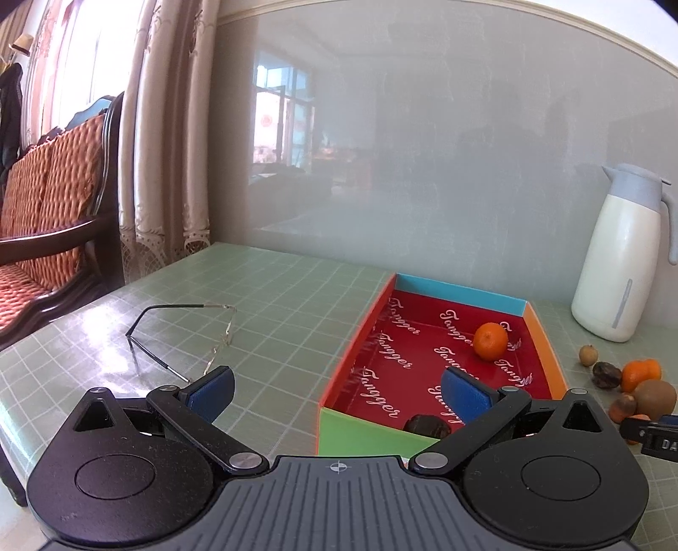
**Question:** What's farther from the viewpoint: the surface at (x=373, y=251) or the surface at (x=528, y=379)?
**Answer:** The surface at (x=373, y=251)

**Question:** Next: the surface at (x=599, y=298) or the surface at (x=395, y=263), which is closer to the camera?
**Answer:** The surface at (x=599, y=298)

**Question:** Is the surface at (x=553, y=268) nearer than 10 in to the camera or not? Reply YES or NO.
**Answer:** NO

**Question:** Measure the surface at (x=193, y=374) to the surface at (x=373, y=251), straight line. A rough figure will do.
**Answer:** 16 in

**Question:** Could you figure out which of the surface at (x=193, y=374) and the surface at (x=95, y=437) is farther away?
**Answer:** The surface at (x=193, y=374)

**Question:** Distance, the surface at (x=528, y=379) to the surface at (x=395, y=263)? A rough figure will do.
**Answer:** 14 in

